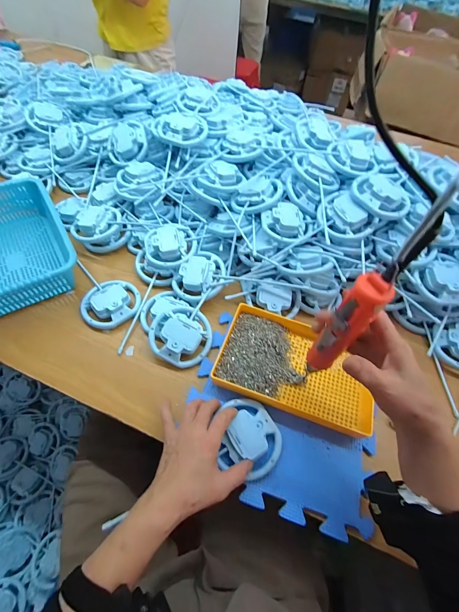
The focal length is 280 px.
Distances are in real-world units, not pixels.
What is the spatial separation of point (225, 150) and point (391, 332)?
1.671 ft

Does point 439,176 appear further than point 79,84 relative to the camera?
No

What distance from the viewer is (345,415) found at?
1.446ft

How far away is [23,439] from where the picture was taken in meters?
0.825

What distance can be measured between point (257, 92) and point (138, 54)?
858mm

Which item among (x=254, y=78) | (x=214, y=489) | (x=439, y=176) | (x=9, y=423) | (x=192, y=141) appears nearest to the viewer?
(x=214, y=489)

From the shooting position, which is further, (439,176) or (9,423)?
(9,423)

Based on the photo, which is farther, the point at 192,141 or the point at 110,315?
the point at 192,141

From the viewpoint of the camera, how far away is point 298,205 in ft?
1.791

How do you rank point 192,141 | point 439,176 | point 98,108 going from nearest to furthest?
point 439,176, point 192,141, point 98,108

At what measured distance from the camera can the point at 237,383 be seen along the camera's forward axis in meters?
0.435

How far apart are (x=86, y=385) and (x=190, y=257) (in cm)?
28.2

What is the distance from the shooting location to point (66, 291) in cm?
54.9

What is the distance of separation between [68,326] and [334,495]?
1.657 ft

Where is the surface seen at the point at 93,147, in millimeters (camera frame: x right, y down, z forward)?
(-337, -393, 702)

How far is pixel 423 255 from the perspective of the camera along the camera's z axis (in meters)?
0.503

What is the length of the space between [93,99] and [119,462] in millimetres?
869

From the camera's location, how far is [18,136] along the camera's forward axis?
0.753 metres

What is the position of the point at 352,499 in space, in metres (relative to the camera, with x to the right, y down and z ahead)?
(0.168, 0.265, 0.388)

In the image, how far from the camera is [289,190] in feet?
1.807

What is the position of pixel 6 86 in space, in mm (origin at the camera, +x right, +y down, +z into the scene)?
(-794, -780, 1009)

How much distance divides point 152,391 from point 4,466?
671 millimetres

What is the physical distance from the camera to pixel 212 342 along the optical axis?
19.58 inches
